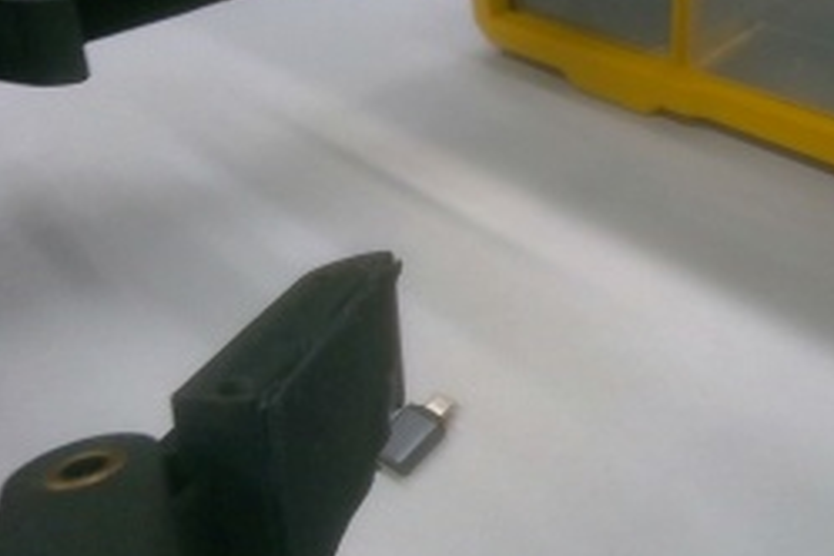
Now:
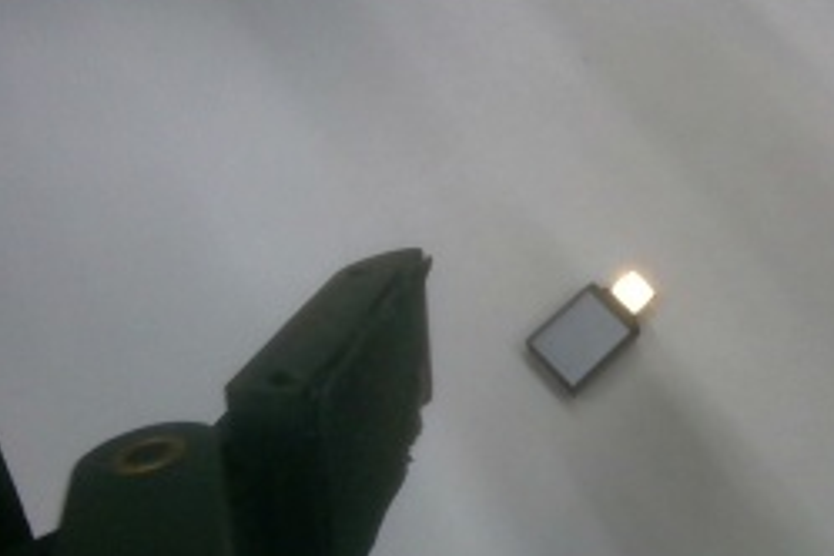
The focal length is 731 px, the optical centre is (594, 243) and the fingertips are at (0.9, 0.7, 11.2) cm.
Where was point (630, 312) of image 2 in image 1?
[436, 414]
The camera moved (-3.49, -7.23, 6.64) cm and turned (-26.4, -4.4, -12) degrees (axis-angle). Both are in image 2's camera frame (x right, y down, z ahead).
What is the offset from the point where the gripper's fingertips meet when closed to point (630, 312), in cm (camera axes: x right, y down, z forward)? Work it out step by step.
In image 1: (436, 414)
Lens distortion: small
Corrected for the turn = (436, 414) rotated by (26.4, 4.4, 12) degrees = (497, 42)
Parallax in y = 42 − 312 = -270 px
Pixels from centre = 42 − 243 = -201 px
Depth = (focal length × move down − pixels from centre × move ahead) ÷ parallax = (731 × (-7.23) − (-201) × 6.64) ÷ (-270) = (-5285.13 − (-1334.64)) ÷ (-270) = -3950.49 ÷ (-270) = 14.6 cm
Right of the camera = (x − centre x) × depth ÷ focal length = (630 − 594) × 14.6 ÷ 731 = 0.7 cm
Down from the camera = (y − centre y) × depth ÷ focal length = (312 − 243) × 14.6 ÷ 731 = 1.4 cm
From the fingertips = (right, down, depth) − fingertips = (0.7, 1.4, 14.6) − (0.9, 0.7, 11.2) = (-0.2, 0.7, 3.4) cm
Between the fingers? no
